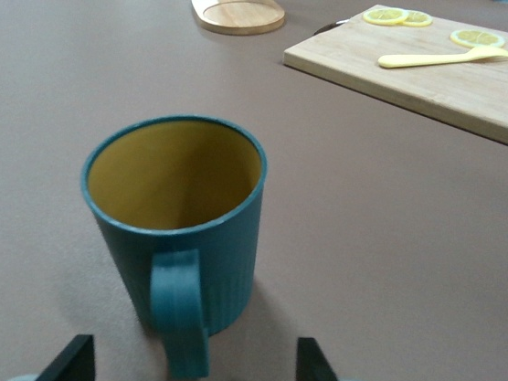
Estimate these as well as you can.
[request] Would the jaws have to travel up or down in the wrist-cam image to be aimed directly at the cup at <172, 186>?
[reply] up
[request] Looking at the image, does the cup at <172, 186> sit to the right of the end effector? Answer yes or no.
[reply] No
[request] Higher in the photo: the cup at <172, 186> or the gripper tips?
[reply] The cup at <172, 186>
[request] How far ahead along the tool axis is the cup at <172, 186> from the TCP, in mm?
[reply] 52
